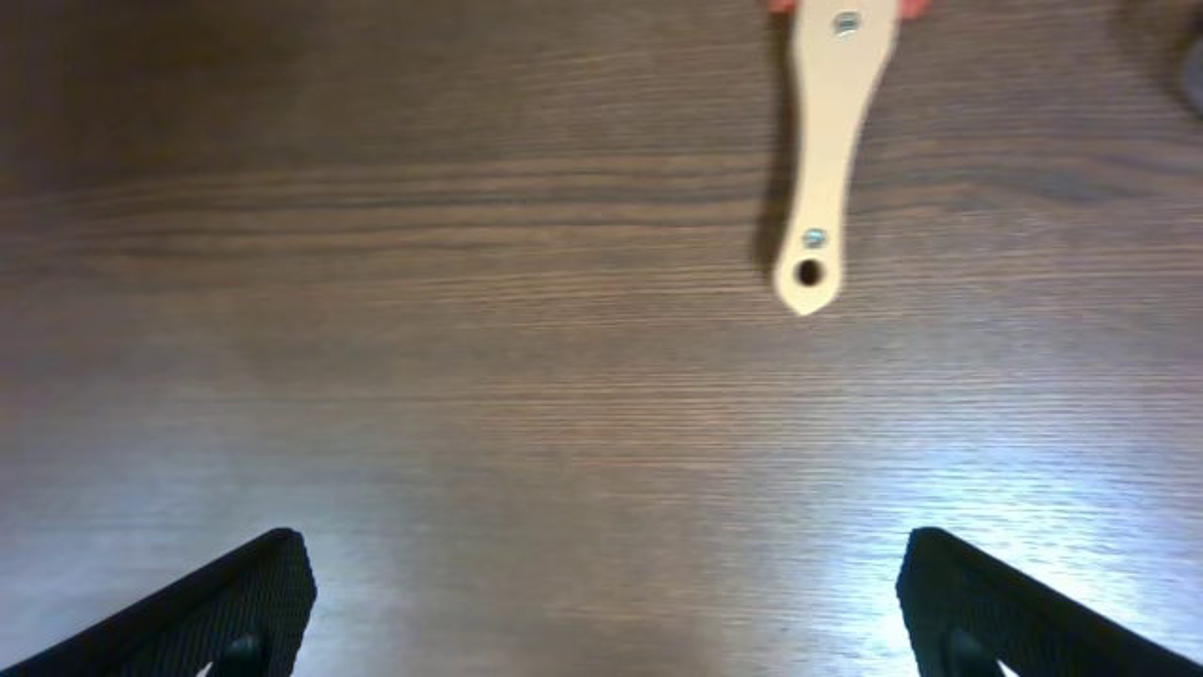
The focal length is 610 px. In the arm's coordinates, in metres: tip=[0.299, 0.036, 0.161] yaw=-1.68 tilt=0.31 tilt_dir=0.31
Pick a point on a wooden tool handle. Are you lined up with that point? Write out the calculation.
Wooden tool handle: at (846, 29)
Where the gripper would land: (649, 361)
Offset right in the image ≈ 0.070 m
Offset up in the image ≈ 0.126 m
Image right, in the arm's axes = (cos(yaw), sin(yaw)) = (cos(-1.68), sin(-1.68)) = (-0.109, -0.994)
Image up, in the arm's axes = (-sin(yaw), cos(yaw)) = (0.994, -0.109)
Move = offset right × image right + offset up × image up = 0.070 × (-0.109, -0.994) + 0.126 × (0.994, -0.109) = (0.118, -0.083) m
Goal = tip + move = (0.299, 0.036) + (0.118, -0.083) = (0.417, -0.047) m
Length of the move = √(0.118² + (-0.083)²) = 0.144 m
Lined up (within 0.02 m)? 0.144 ≥ 0.02, so no
